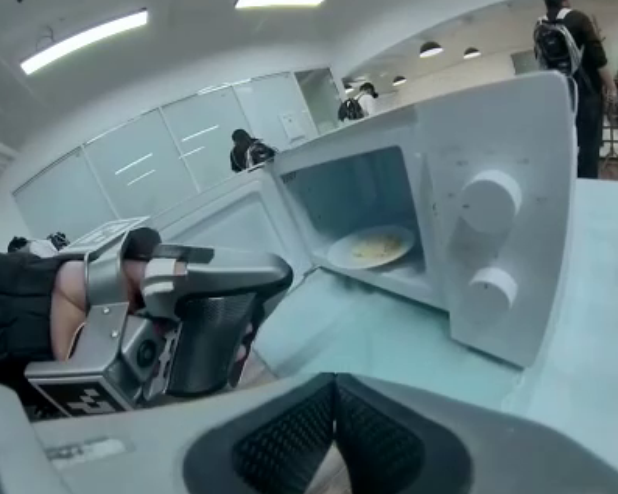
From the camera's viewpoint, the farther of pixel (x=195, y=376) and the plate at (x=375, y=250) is the plate at (x=375, y=250).
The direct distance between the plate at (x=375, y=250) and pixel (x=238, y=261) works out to 264 mm.
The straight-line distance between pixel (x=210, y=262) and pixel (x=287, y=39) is 4871 mm.
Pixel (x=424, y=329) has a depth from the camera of 271 mm.
